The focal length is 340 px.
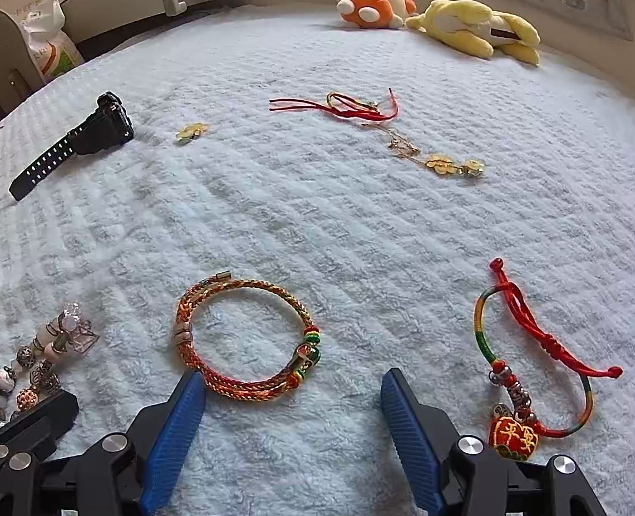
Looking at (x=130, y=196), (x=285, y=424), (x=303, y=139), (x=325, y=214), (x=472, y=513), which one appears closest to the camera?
(x=472, y=513)

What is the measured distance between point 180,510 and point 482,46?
2.211 ft

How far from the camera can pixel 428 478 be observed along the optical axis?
0.063 m

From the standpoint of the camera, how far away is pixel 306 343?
0.125 meters

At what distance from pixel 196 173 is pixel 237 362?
13.8 cm

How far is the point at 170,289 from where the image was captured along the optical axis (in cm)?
14.4

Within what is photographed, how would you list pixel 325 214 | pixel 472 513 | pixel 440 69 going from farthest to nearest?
pixel 440 69 > pixel 325 214 > pixel 472 513

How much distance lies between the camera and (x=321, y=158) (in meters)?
0.215

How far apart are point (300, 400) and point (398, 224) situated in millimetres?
102

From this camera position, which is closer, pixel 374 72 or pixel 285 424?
pixel 285 424

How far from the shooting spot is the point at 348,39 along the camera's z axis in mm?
476

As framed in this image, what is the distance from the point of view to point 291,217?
175 mm

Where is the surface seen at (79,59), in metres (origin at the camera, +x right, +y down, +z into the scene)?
(-0.701, -0.643, 0.727)

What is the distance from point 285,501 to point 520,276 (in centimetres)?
14.4

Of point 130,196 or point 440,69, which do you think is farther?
point 440,69

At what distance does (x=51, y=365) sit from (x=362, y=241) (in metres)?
0.162

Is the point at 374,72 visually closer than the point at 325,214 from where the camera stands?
No

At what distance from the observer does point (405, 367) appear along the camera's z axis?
0.121 metres

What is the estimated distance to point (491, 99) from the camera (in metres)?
0.318

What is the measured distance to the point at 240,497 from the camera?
0.087 m

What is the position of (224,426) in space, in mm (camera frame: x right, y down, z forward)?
(-32, 57, 103)

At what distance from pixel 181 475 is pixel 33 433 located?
57 mm

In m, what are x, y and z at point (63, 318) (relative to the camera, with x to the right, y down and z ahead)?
(-0.122, 0.026, 0.130)
